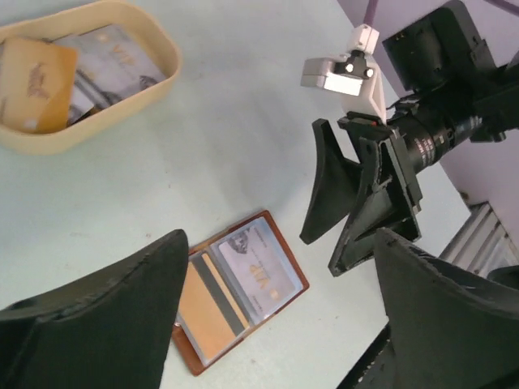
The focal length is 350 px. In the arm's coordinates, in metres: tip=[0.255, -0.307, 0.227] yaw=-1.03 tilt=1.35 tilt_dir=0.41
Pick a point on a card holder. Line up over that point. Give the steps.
Card holder: at (245, 281)
Spot straight below the gripper: (159, 302)
Error right in the image: about 0.080 m
Error up in the image: about 0.024 m
Image right, in the arm's axes = (cos(yaw), sin(yaw)) = (cos(-1.03), sin(-1.03)) = (0.515, -0.857)
Image up, in the arm's axes = (-sin(yaw), cos(yaw)) = (0.857, 0.515)
Move = error right * image right + error up * image up = 0.080 * (0.515, -0.857) + 0.024 * (0.857, 0.515) = (0.062, -0.056) m
New position = tip + move = (0.255, -0.307) + (0.062, -0.056) = (0.317, -0.363) m
Distance to move = sqrt(0.062^2 + (-0.056)^2) = 0.084 m
Lined up before moving (within 0.02 m)? 0.084 >= 0.02, so no
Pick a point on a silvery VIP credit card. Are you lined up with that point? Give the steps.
Silvery VIP credit card: at (250, 249)
Spot straight below the gripper: (159, 302)
Error right in the image: about 0.084 m
Error up in the image: about 0.059 m
Image right, in the arm's axes = (cos(yaw), sin(yaw)) = (cos(-1.03), sin(-1.03)) = (0.515, -0.857)
Image up, in the arm's axes = (-sin(yaw), cos(yaw)) = (0.857, 0.515)
Move = error right * image right + error up * image up = 0.084 * (0.515, -0.857) + 0.059 * (0.857, 0.515) = (0.094, -0.042) m
New position = tip + move = (0.255, -0.307) + (0.094, -0.042) = (0.349, -0.349) m
Distance to move = sqrt(0.094^2 + (-0.042)^2) = 0.103 m
Lined up (within 0.02 m)? 0.103 >= 0.02, so no
